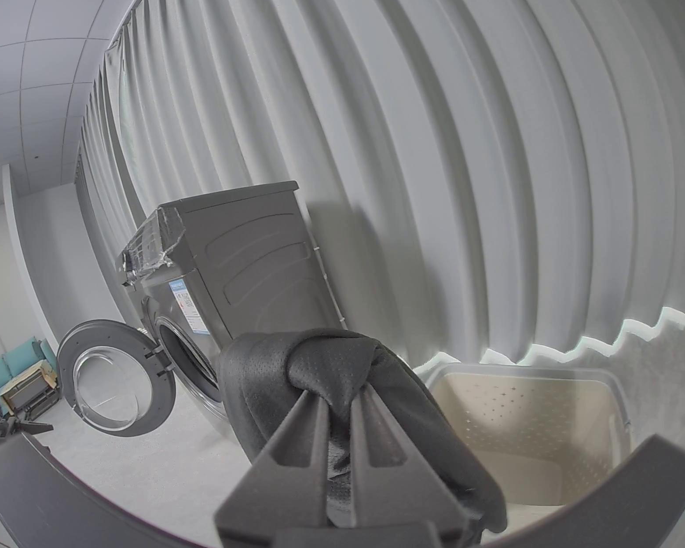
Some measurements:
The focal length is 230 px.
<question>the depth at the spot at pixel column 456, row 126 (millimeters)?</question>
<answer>541 mm.</answer>
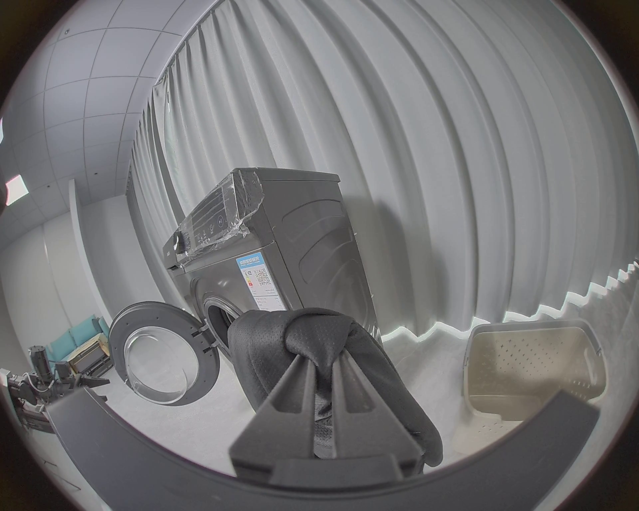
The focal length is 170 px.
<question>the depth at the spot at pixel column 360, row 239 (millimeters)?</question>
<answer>735 mm.</answer>
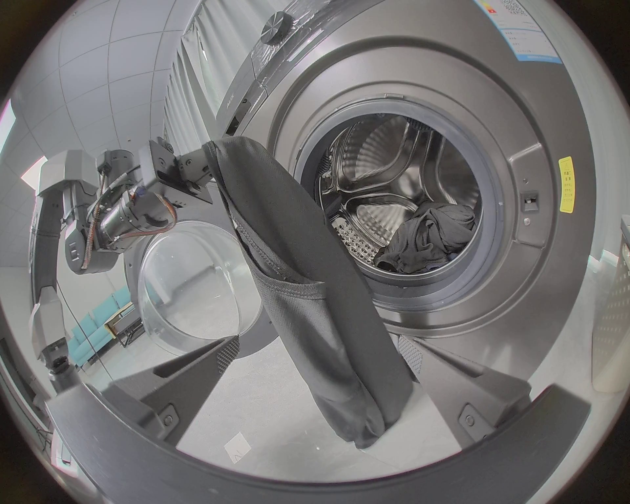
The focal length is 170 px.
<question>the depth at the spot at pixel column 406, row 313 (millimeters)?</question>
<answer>269 mm.</answer>
